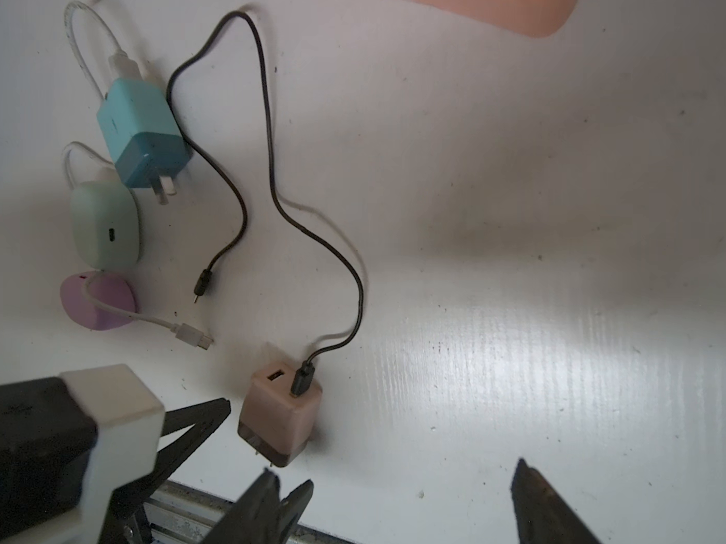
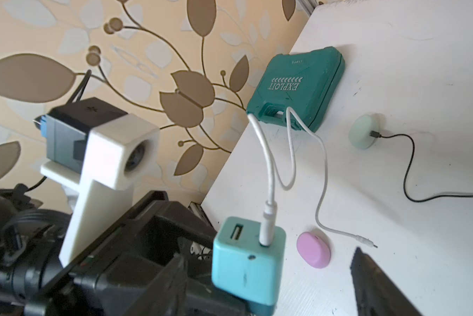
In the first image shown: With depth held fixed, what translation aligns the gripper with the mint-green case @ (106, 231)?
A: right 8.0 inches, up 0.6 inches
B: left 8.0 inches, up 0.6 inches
B
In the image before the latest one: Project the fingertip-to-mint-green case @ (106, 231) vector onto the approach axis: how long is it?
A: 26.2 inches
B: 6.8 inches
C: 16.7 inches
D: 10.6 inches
B
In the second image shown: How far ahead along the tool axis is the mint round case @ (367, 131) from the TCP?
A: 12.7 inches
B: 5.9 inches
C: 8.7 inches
A
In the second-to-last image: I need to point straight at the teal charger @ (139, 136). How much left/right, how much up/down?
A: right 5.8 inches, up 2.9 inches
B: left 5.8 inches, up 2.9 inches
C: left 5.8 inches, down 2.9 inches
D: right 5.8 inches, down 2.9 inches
B
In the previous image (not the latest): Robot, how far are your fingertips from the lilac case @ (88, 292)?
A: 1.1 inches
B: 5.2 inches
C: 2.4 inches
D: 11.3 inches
D
